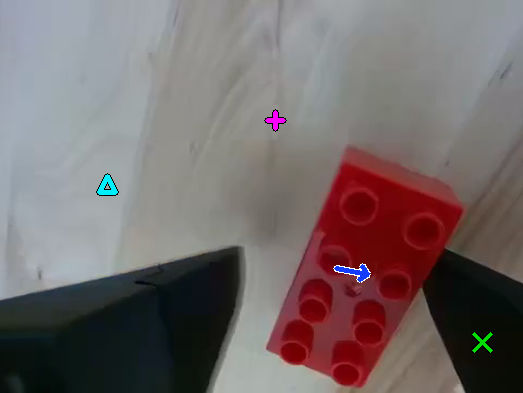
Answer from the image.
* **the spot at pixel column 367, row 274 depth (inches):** 3.5
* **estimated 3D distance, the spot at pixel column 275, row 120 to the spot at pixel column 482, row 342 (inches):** 2.9
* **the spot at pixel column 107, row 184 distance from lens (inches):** 4.8
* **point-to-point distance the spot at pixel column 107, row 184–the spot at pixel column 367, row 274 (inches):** 3.5
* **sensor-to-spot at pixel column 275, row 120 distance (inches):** 4.0
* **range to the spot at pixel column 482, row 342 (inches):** 2.8
